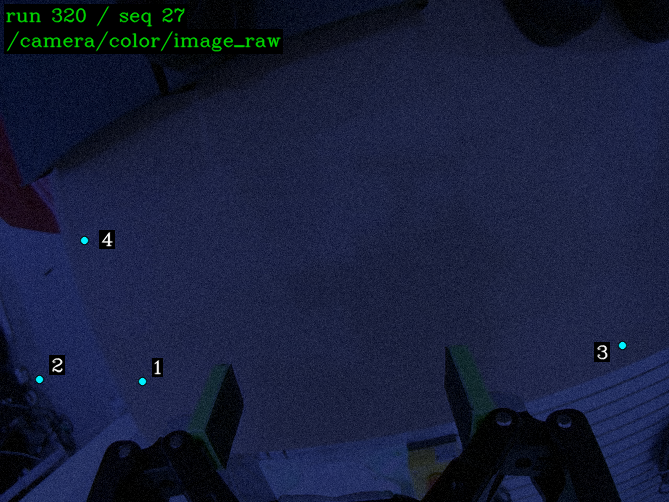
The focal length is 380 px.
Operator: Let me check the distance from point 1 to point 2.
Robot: about 2147 millimeters
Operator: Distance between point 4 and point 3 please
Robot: about 607 millimeters
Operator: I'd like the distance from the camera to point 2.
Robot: about 1725 millimeters
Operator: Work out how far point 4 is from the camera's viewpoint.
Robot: about 379 millimeters
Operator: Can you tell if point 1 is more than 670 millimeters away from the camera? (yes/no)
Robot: no
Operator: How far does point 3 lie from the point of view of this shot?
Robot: about 302 millimeters
